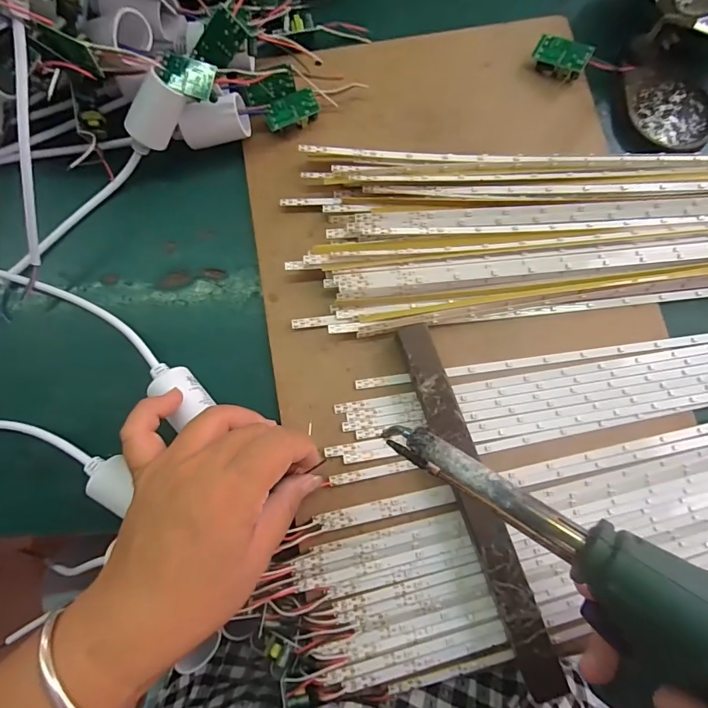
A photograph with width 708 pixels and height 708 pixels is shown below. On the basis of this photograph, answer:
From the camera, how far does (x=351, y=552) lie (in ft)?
0.831

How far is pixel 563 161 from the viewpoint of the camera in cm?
29.0

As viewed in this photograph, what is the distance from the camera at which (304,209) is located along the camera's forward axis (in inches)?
11.61

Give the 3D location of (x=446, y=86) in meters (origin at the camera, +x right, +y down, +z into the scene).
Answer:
(0.069, -0.201, 0.316)

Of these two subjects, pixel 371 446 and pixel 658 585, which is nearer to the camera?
pixel 658 585

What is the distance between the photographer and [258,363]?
277mm

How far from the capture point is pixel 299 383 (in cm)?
27.5

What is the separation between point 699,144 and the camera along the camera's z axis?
306 mm

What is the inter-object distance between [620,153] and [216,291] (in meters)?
0.303

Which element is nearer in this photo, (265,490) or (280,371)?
(265,490)

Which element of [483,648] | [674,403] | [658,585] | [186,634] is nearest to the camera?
[658,585]

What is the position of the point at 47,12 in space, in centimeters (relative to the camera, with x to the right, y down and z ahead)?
(-17.5, -19.6, 24.0)

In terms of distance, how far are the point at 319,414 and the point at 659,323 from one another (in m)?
0.237

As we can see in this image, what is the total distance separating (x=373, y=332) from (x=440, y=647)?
0.627 ft

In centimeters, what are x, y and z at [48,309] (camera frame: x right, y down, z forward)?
(-21.0, -3.1, 28.8)

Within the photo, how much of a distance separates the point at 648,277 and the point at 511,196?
0.348 ft

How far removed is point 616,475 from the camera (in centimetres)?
26.5

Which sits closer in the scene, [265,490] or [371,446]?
[265,490]

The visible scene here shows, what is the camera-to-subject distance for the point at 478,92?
314 mm

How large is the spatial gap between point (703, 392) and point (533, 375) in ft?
0.361

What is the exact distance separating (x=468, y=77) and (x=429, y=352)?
218 millimetres

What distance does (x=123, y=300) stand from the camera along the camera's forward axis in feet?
0.943

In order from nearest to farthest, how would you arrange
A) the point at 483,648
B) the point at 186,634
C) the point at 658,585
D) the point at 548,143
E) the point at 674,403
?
1. the point at 658,585
2. the point at 186,634
3. the point at 483,648
4. the point at 674,403
5. the point at 548,143
